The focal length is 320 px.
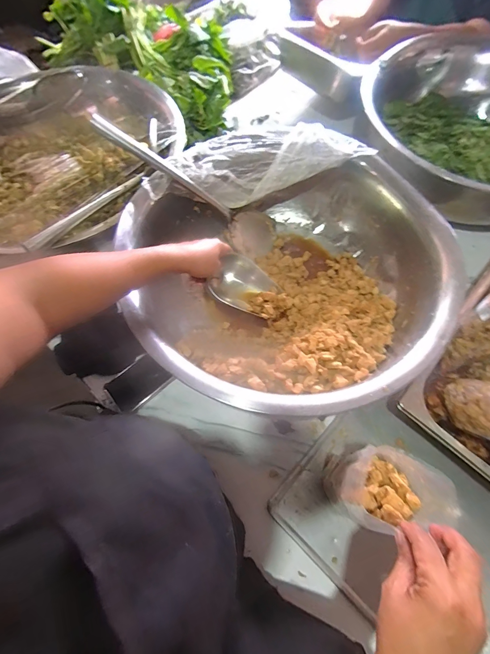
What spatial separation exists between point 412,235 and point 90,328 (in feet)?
2.175

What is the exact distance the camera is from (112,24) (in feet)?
2.870

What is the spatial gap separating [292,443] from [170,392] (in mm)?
239

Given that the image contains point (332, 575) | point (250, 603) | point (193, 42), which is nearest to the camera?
point (250, 603)

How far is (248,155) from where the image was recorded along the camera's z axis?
632 millimetres

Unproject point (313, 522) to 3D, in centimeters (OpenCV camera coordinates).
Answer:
(10.9, 30.9, 50.8)

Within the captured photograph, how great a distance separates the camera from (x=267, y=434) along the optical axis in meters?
0.560

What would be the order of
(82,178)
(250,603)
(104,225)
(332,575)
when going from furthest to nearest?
1. (82,178)
2. (104,225)
3. (332,575)
4. (250,603)

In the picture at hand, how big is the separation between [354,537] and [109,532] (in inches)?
17.21

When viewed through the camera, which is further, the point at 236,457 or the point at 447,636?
the point at 236,457

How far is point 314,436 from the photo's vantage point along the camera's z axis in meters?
0.561

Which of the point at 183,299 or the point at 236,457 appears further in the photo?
the point at 183,299

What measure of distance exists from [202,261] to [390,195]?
401 millimetres

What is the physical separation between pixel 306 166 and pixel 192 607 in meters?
0.678

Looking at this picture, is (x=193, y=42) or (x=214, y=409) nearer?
(x=214, y=409)

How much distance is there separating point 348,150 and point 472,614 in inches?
27.01

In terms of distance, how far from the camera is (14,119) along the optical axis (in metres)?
0.728

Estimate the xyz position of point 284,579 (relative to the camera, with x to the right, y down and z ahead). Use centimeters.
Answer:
(5.8, 37.7, 47.8)

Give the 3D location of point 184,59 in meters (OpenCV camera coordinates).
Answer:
(-0.161, -0.718, 0.860)

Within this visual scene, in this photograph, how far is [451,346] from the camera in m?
0.564

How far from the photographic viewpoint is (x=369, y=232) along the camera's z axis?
67.0 cm

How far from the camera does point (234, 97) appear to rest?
1016 millimetres

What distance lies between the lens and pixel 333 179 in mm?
660
